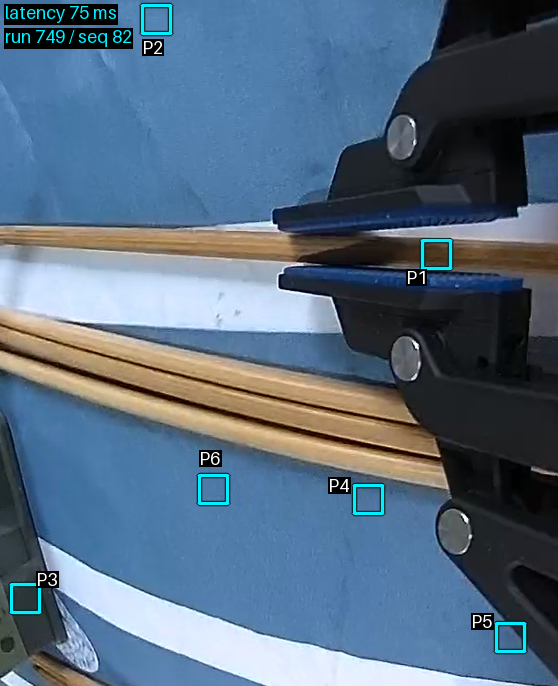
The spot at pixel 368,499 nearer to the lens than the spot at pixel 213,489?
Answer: yes
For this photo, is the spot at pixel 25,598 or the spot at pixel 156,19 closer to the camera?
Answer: The spot at pixel 156,19 is nearer the lens.
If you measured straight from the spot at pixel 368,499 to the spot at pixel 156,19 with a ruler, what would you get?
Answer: They're about 13.8 cm apart.
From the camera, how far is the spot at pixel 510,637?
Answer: Estimated at 12.8 cm.
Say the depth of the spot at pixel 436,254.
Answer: Its depth is about 11.4 cm.
